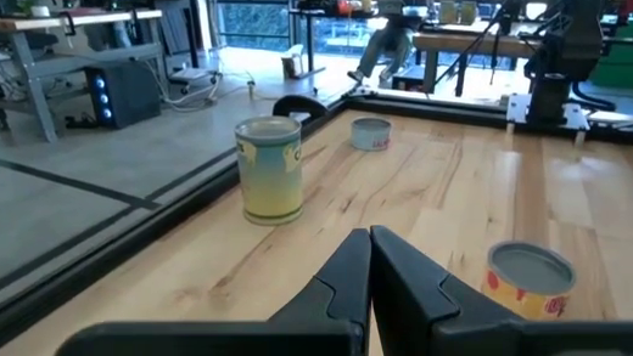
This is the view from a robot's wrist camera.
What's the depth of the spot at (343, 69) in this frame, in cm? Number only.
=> 484.3
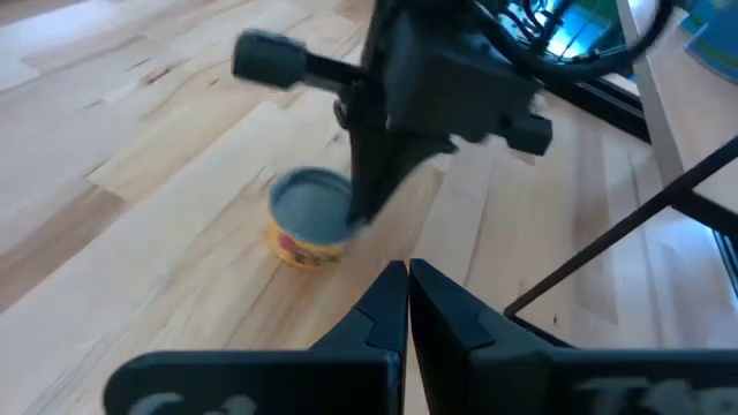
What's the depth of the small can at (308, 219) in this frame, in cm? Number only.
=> 23.8
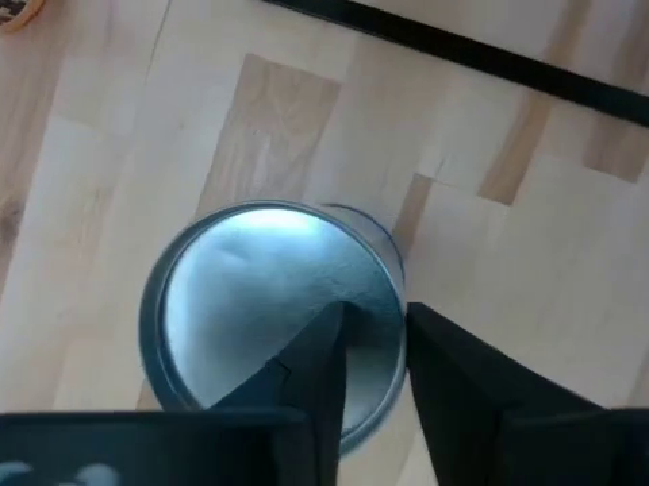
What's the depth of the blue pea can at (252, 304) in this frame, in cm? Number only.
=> 10.8
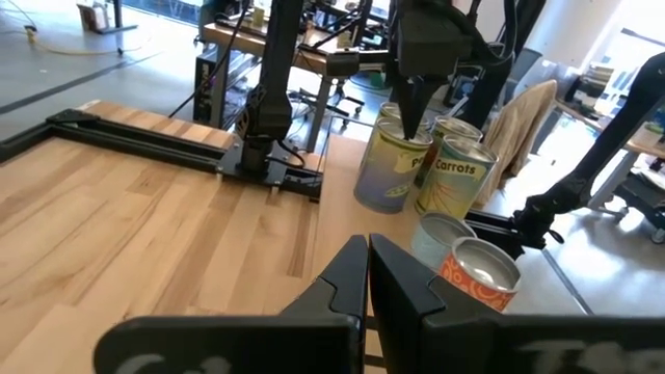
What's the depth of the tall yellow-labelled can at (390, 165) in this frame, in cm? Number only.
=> 39.3
